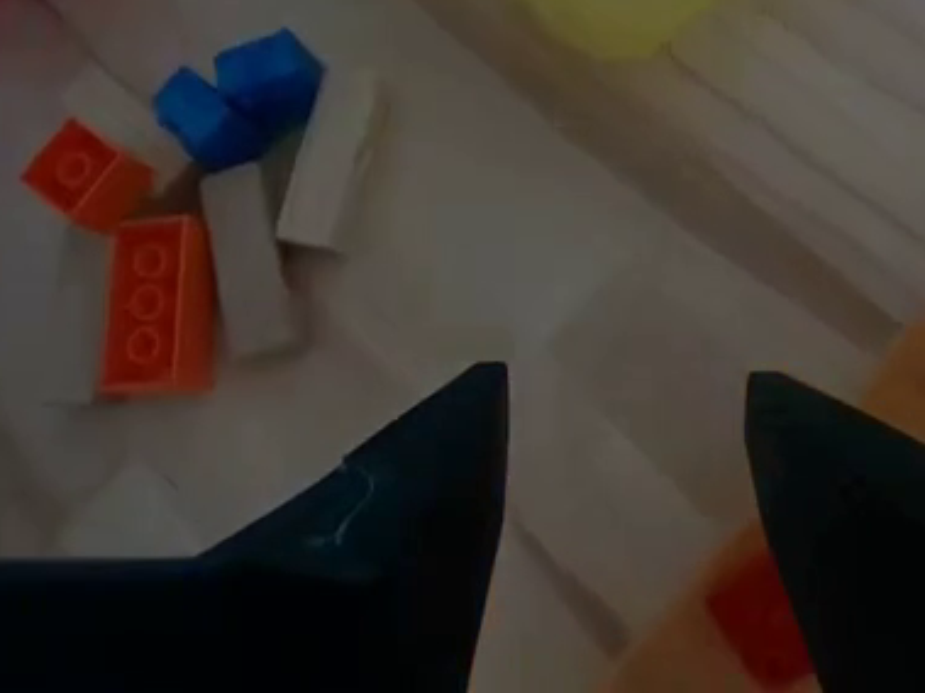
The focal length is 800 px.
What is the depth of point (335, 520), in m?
0.064
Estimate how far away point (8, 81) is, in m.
0.359
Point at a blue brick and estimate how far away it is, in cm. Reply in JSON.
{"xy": [225, 142], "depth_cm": 30.4}
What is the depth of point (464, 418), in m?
0.086
